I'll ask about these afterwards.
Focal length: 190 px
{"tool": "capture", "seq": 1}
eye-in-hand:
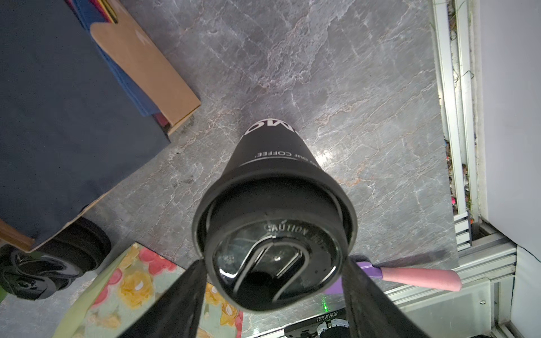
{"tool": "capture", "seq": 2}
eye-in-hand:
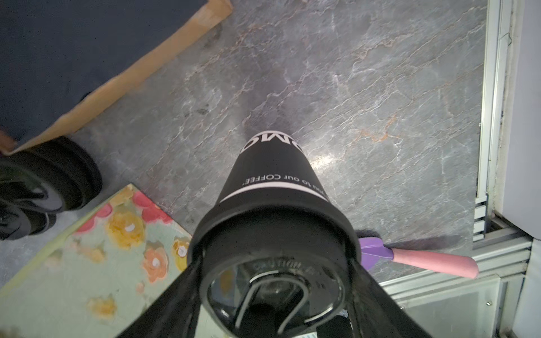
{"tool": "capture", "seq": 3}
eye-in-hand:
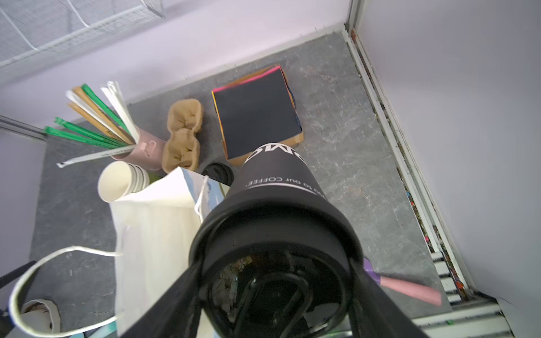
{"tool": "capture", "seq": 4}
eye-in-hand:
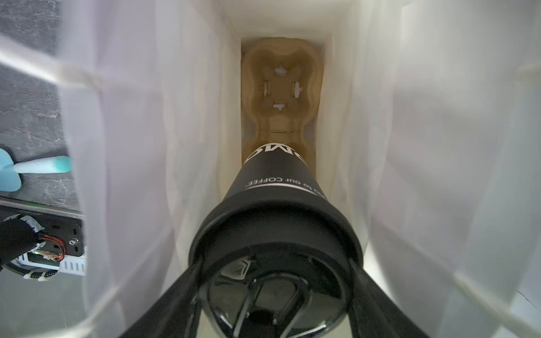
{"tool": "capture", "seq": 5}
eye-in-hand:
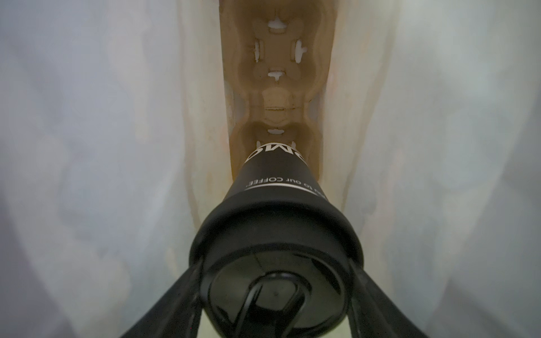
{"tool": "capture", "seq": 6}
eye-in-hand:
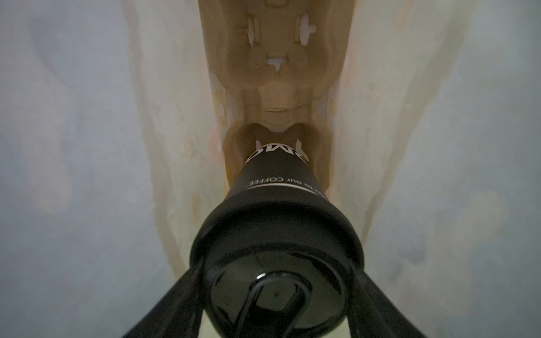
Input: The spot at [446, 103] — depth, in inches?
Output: ~8.0 inches
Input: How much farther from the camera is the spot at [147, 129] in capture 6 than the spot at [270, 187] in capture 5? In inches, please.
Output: 4.9 inches
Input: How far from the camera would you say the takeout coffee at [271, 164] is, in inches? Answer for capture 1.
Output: ~3.3 inches
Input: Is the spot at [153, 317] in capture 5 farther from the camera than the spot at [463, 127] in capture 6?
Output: no
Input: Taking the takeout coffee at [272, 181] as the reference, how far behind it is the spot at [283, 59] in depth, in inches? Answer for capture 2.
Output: ~3.2 inches
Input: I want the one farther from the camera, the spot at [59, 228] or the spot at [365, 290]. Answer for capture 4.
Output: the spot at [59, 228]
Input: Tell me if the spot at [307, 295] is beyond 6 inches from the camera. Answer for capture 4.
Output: no
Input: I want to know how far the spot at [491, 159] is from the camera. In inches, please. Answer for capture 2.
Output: ~9.6 inches
